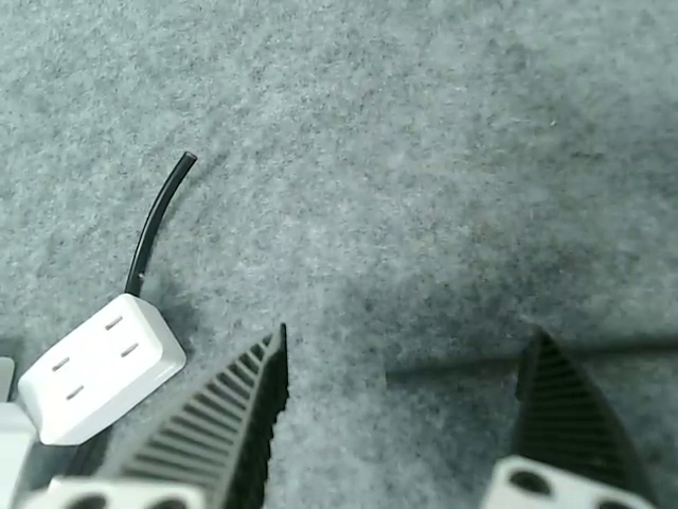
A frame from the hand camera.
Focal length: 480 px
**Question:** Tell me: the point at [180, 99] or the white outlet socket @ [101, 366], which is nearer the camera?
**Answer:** The white outlet socket @ [101, 366] is nearer the lens.

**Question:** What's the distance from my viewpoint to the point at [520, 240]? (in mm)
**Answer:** Looks like 139 millimeters.

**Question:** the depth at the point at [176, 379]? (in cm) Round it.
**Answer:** That's 16 centimeters.

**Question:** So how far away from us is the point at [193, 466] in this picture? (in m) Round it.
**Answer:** I'd estimate 0.08 meters.

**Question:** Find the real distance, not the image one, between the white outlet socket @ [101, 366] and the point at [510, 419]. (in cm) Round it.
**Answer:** About 12 centimeters apart.

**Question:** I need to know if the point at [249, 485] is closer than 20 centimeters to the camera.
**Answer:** yes

